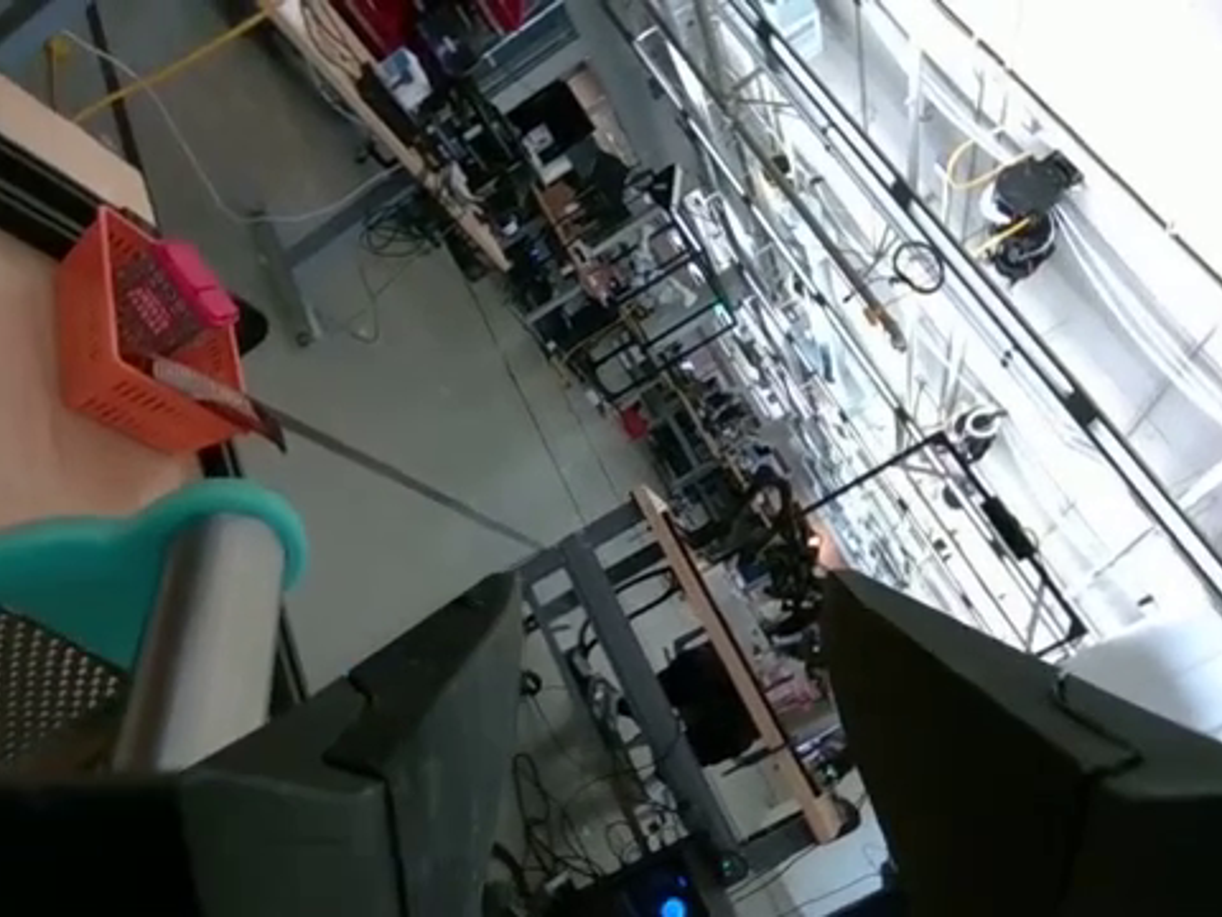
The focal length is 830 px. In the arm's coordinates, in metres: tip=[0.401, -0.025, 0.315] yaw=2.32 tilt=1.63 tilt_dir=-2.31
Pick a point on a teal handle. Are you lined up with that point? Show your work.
Teal handle: at (62, 569)
Spot straight below the gripper: below the image
Error right in the image ≈ -0.055 m
Error up in the image ≈ 0.060 m
Image right, in the arm's axes = (cos(yaw), sin(yaw)) = (cos(2.32), sin(2.32)) = (-0.681, 0.732)
Image up, in the arm's axes = (-sin(yaw), cos(yaw)) = (-0.732, -0.681)
Move = error right * image right + error up * image up = -0.055 * (-0.681, 0.732) + 0.060 * (-0.732, -0.681) = (-0.006, -0.081) m
Goal = tip + move = (0.401, -0.025) + (-0.006, -0.081) = (0.395, -0.106) m
Distance to move = sqrt((-0.006)^2 + (-0.081)^2) = 0.081 m
Lined up (within 0.02 m)? 0.081 >= 0.02, so no
